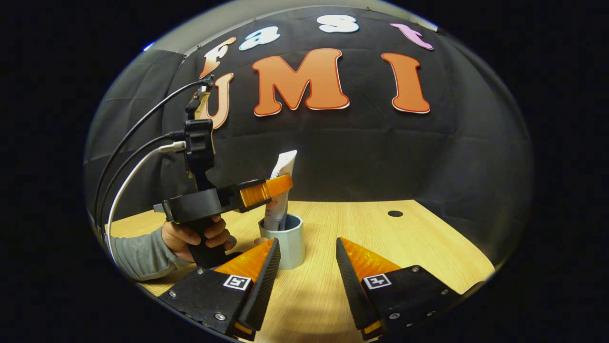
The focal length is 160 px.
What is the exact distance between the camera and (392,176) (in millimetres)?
542

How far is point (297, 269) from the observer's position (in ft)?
0.80

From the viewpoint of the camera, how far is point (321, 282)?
0.20 metres

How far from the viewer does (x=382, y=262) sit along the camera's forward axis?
89 millimetres

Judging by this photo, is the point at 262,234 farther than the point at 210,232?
Yes

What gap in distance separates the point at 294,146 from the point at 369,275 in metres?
0.58

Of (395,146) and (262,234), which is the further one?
(395,146)

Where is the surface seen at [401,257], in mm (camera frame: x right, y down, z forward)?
(206, 197, 233)

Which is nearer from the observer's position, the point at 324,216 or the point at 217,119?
the point at 324,216

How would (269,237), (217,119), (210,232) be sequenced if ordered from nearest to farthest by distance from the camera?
1. (210,232)
2. (269,237)
3. (217,119)

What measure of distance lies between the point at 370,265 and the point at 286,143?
0.59 meters

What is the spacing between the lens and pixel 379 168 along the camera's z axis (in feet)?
1.80

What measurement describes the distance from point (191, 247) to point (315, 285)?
0.666ft

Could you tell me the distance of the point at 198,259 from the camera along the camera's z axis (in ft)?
0.43

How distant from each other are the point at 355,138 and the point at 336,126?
88mm

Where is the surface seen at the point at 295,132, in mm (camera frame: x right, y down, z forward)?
(-41, -196, 587)

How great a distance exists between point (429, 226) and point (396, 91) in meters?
0.54

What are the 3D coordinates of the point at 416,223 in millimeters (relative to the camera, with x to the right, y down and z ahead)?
(344, 169, 362)

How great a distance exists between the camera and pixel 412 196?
1.781ft

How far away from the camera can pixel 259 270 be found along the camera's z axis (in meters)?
0.09

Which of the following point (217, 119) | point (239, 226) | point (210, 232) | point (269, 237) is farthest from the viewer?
point (217, 119)

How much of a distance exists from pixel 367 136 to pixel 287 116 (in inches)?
12.79

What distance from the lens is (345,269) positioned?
97mm
